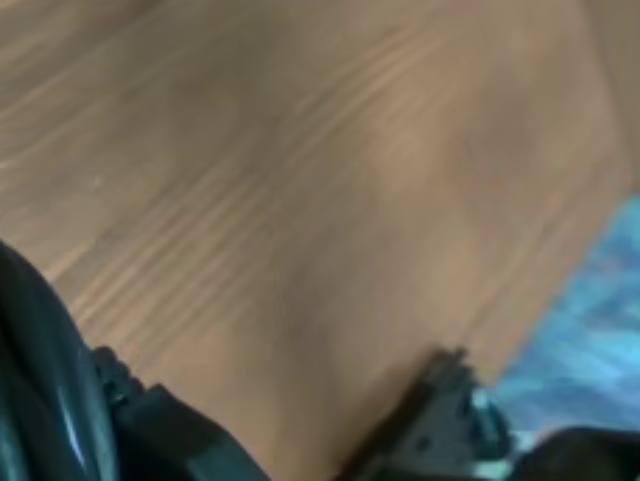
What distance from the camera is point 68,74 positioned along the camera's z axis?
1.383 feet

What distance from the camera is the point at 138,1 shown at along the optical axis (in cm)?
46.6

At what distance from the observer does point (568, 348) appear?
1.129m

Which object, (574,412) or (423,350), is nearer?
(423,350)

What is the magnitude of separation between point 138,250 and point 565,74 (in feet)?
1.785

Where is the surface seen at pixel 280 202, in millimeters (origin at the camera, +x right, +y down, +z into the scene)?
(-24, -22, 538)

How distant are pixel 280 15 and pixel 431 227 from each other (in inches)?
7.60

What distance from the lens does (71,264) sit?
408mm

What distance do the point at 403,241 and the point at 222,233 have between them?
0.177 m

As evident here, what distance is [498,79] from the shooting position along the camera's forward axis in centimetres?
77.4

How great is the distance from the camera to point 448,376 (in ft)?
2.042

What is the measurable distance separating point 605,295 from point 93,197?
76.5cm

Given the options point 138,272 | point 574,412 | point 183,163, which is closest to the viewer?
point 138,272

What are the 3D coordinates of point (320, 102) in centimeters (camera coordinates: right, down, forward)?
(-0.3, -8.4, 58.0)

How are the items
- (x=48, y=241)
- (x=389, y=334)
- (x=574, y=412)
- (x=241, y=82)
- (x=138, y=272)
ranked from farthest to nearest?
(x=574, y=412) > (x=389, y=334) > (x=241, y=82) > (x=138, y=272) > (x=48, y=241)

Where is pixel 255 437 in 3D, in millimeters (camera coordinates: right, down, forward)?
(-35, 107, 497)

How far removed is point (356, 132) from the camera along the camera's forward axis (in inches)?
23.90

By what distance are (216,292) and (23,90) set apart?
150mm

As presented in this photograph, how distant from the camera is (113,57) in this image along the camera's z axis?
0.446 metres

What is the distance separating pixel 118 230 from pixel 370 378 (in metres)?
0.220

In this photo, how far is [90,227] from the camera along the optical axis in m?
0.421

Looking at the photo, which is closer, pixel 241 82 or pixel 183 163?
pixel 183 163
